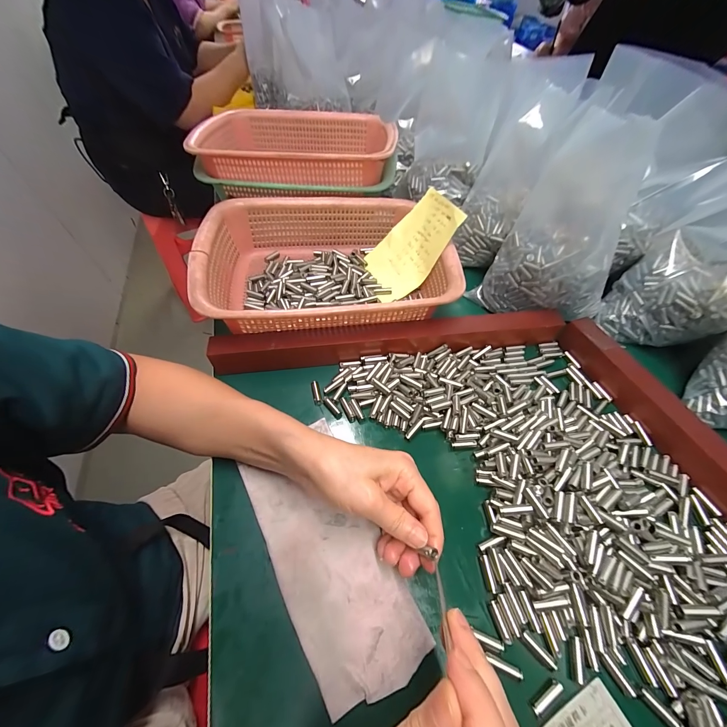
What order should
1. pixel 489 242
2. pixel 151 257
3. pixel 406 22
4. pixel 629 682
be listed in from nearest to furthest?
pixel 629 682, pixel 489 242, pixel 406 22, pixel 151 257

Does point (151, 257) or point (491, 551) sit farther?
point (151, 257)

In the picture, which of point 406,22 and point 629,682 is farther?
point 406,22

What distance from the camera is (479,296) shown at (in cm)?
42.7

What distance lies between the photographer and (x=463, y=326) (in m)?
0.353

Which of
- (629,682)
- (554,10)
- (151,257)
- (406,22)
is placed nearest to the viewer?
(629,682)

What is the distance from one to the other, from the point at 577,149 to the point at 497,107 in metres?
0.167

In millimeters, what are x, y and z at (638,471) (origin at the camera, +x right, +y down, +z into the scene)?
(257, 101, 290)

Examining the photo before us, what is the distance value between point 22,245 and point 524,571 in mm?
1765

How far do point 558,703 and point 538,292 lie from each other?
350 mm

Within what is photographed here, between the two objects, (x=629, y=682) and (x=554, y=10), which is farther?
(x=554, y=10)

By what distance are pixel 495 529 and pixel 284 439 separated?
185mm

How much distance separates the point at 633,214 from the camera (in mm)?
374

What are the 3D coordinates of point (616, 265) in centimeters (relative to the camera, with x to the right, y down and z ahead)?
(32.5, -12.6, 39.9)

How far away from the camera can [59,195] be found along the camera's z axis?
1089 millimetres

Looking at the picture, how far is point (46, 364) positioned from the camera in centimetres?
20.9

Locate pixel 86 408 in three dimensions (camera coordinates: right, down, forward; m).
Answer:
(-0.207, 0.033, 0.233)

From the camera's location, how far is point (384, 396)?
323mm

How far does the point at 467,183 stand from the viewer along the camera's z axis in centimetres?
47.0

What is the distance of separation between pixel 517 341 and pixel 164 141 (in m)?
1.020

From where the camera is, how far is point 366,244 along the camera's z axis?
48.7 cm

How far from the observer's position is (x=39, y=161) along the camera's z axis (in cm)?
99.5

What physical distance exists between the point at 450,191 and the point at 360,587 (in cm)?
50.6
